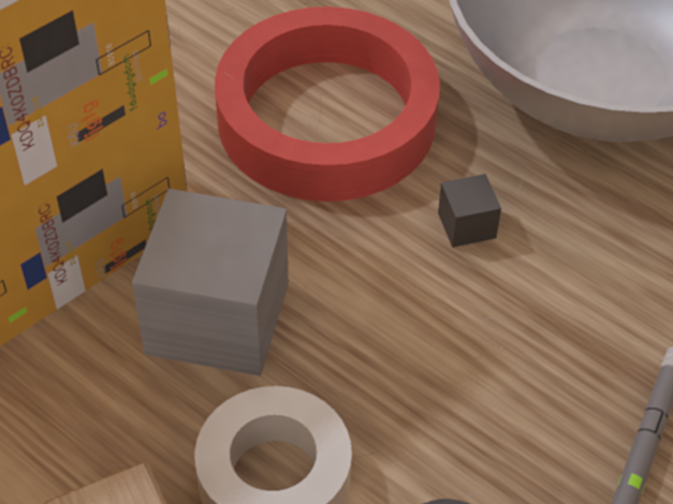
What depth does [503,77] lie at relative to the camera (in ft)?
1.85

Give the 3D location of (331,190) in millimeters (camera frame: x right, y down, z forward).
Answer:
(-2, -27, 579)

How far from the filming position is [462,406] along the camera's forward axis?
0.52 metres

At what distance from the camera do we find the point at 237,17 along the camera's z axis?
2.161 ft

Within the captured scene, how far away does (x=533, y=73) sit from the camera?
63.0cm

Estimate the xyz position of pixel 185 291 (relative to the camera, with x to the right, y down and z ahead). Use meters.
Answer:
(-0.056, 0.015, 0.493)

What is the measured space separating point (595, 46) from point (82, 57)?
281 mm

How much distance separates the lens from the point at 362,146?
572mm

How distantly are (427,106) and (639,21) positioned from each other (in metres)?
0.14

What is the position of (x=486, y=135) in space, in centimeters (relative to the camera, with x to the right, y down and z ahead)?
(6.9, -5.4, 61.0)

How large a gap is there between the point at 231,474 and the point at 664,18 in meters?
0.33

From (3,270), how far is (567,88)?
0.28 meters

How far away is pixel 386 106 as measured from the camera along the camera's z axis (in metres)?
0.62

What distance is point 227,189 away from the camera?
588 mm

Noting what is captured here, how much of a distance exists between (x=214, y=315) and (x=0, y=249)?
0.274 ft

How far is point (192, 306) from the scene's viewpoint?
498 millimetres

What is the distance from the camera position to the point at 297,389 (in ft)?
1.64
